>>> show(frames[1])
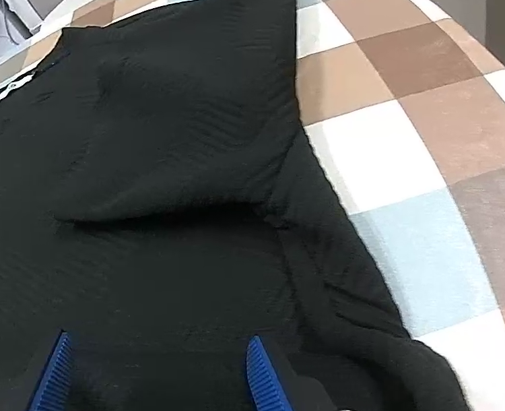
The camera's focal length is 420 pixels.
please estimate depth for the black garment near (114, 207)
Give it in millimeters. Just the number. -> 221
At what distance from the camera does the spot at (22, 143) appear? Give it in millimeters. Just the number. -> 307
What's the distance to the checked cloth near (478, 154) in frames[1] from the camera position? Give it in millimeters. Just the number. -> 193
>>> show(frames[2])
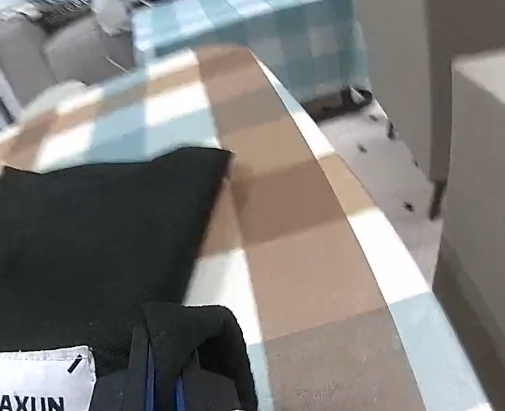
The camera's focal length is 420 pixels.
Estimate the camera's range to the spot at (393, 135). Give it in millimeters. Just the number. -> 1047
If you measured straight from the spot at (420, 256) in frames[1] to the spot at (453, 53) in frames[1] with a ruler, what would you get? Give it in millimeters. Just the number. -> 147
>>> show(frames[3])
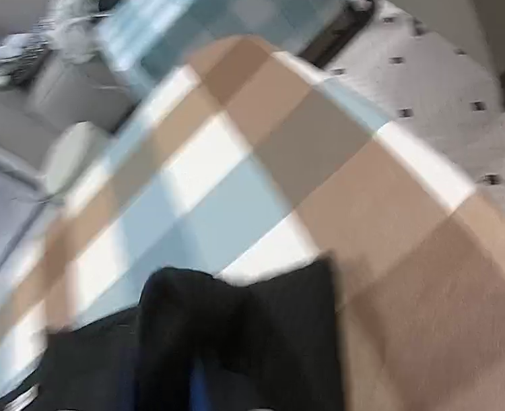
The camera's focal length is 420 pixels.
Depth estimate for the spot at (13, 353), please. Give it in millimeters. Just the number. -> 360
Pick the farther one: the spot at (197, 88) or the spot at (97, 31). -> spot at (97, 31)
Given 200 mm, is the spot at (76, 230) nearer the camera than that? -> nope
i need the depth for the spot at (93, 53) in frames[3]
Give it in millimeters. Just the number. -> 1261
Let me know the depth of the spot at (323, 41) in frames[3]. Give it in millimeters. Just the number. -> 958
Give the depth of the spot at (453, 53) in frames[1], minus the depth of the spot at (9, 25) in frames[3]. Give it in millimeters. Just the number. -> -1495
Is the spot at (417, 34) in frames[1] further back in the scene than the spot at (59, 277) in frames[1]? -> yep
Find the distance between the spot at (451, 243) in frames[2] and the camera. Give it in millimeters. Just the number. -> 337
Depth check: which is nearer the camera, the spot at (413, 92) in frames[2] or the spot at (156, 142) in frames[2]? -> spot at (156, 142) in frames[2]
